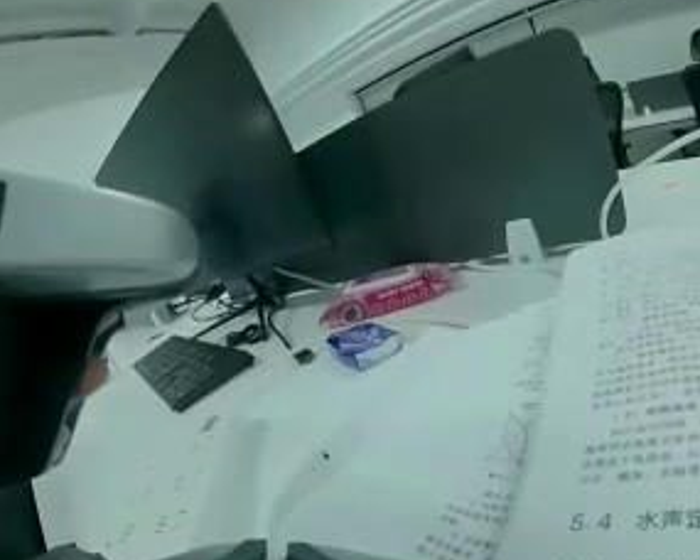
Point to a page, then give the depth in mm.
(237, 467), 259 millimeters
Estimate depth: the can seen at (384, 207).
I can't tell, because I don't see any can.
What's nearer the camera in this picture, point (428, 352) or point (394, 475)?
For point (428, 352) versus point (394, 475), closer to the camera is point (394, 475).
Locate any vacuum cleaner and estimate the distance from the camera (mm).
I can't see the vacuum cleaner here.
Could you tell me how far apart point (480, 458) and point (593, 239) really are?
A straight line from point (480, 458) to point (593, 239) would be 355 millimeters long.
